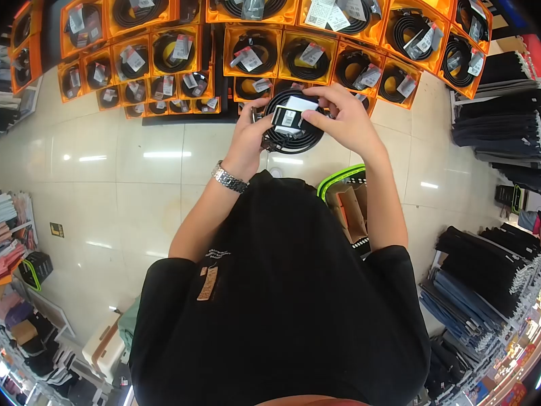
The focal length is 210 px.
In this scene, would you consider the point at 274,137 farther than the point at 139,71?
No

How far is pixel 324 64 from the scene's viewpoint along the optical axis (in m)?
0.486

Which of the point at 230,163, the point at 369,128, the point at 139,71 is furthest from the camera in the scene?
the point at 139,71

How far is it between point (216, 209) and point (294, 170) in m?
1.217

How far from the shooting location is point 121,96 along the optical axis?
68.3cm

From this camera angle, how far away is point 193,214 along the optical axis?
34.1 cm

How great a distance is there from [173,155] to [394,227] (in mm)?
1400

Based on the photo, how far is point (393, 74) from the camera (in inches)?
19.18

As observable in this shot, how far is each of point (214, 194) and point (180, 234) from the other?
10.2 cm

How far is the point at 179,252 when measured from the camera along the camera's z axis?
1.143 ft

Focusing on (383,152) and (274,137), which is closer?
(383,152)

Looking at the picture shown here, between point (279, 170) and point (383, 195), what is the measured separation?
46.42 inches

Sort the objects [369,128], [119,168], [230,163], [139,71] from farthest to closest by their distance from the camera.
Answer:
1. [119,168]
2. [139,71]
3. [230,163]
4. [369,128]

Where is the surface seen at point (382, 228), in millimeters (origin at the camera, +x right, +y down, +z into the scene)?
(199, 43, 331)

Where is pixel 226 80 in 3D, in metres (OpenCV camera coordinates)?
(-0.227, -0.646, 0.941)

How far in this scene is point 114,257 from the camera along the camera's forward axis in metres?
1.478

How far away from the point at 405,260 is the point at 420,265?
220.2 centimetres

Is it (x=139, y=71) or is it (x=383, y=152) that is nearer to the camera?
(x=383, y=152)

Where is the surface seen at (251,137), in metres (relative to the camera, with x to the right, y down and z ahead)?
(-0.028, -0.100, 0.305)

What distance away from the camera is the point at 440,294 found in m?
1.445

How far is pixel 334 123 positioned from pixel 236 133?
153mm

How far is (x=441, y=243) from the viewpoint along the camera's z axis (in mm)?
1675

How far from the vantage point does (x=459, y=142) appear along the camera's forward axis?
55.67 inches
